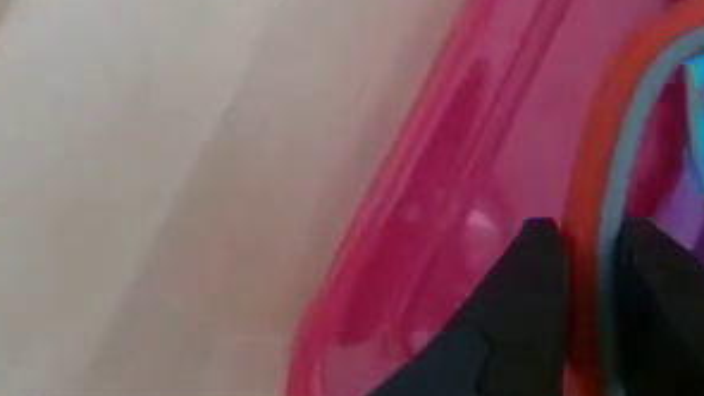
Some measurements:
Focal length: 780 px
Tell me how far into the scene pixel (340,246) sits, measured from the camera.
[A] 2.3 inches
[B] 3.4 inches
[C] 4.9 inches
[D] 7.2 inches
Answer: [D]
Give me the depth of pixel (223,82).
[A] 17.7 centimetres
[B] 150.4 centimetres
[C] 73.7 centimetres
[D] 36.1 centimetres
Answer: [A]
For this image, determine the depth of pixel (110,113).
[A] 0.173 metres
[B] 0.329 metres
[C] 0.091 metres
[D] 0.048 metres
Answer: [A]
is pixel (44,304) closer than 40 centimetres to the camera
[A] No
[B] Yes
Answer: [B]
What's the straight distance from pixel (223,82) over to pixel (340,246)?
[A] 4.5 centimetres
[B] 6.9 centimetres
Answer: [A]
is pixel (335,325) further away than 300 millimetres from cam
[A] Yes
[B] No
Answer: [B]
